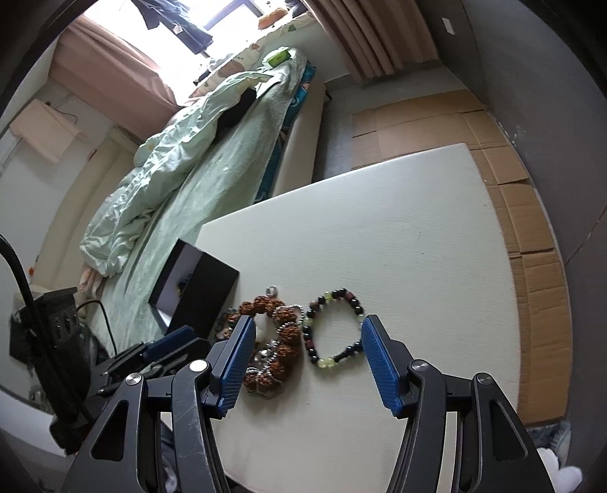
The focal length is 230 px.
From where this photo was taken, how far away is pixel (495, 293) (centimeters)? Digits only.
12.1
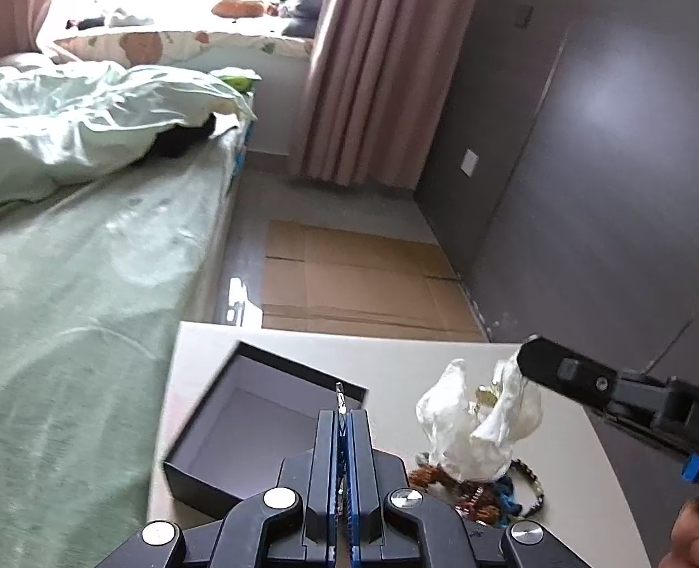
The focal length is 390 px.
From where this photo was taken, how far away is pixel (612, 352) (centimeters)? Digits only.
67.8
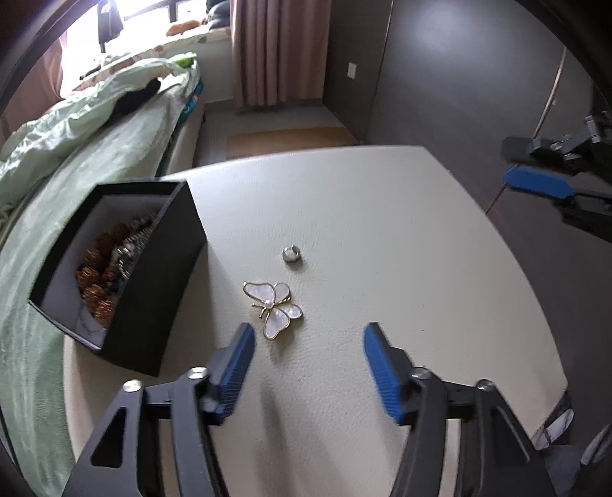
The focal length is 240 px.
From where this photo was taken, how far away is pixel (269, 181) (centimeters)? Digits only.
21.4
